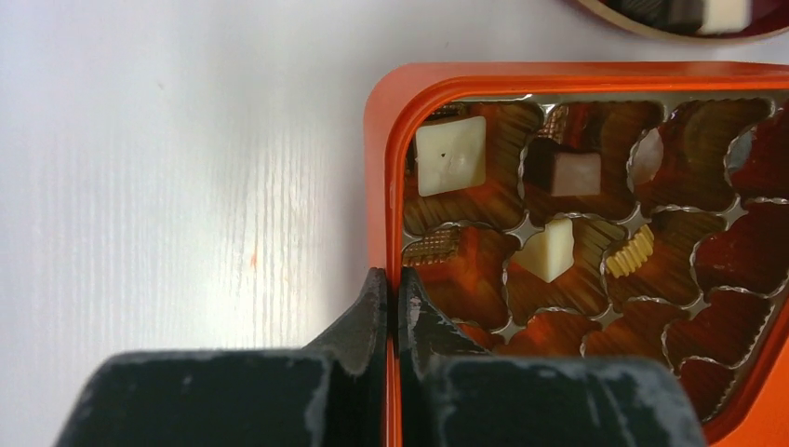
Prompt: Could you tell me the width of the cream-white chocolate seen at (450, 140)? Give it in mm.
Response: Around 28 mm across.

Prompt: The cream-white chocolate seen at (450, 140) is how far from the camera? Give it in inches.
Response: Roughly 6.2 in from the viewpoint.

